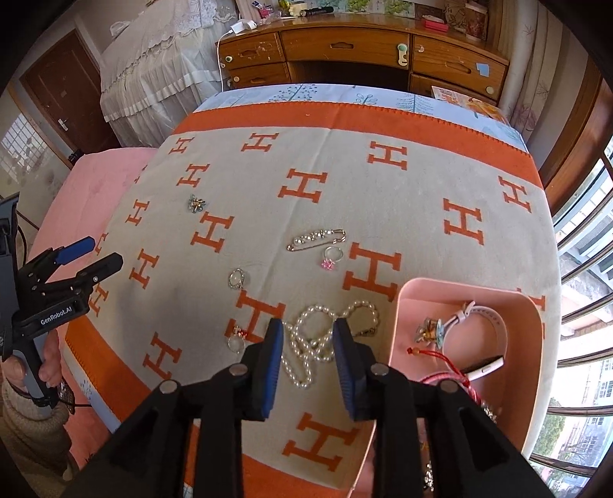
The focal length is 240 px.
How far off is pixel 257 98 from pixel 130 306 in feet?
1.366

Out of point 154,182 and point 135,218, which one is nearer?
point 135,218

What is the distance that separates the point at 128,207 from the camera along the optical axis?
12.02 inches

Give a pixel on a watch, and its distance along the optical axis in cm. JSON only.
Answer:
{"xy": [483, 326], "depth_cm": 15.1}

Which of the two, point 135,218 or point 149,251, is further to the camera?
point 135,218

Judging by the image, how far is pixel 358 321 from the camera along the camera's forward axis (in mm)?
180

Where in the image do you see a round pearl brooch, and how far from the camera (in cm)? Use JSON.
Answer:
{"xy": [236, 279], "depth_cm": 21.4}

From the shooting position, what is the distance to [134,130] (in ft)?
3.980

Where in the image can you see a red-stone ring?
[236,339]

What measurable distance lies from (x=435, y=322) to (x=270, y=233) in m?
0.166

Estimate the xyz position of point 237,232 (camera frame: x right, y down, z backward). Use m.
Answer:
(-0.072, -0.033, -0.235)

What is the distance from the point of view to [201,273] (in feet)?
0.733

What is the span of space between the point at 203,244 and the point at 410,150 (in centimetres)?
26.6

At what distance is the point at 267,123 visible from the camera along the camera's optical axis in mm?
311

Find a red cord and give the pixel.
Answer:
(441, 358)

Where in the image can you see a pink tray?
[535, 345]

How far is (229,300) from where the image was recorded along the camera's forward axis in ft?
0.677

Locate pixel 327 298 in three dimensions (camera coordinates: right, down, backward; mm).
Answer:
(17, 29, -192)

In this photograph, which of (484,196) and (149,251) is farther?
(149,251)

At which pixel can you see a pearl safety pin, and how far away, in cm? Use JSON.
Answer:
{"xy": [316, 239], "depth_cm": 21.5}

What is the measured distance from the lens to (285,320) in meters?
0.191

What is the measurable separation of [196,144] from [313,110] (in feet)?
0.662

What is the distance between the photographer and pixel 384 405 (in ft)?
0.195
